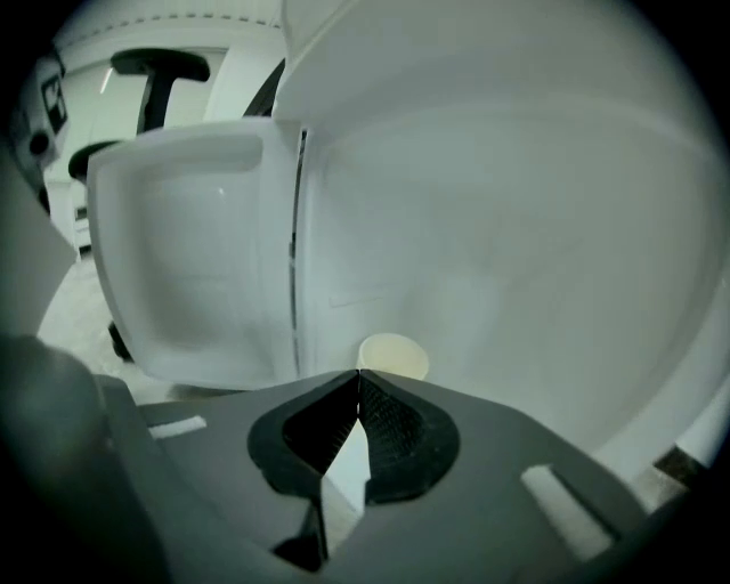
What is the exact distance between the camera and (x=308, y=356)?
0.198m

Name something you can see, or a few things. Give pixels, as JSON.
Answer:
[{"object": "cup", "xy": [392, 356]}]
